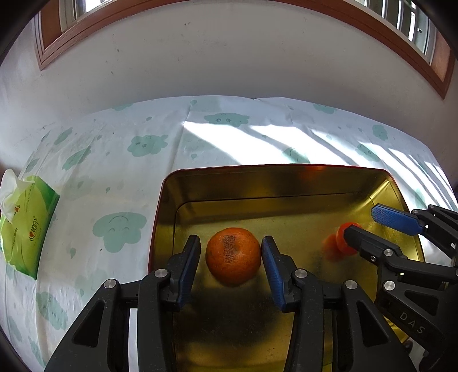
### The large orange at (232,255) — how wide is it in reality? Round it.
about 4 centimeters

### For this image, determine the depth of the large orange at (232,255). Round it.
about 11 centimeters

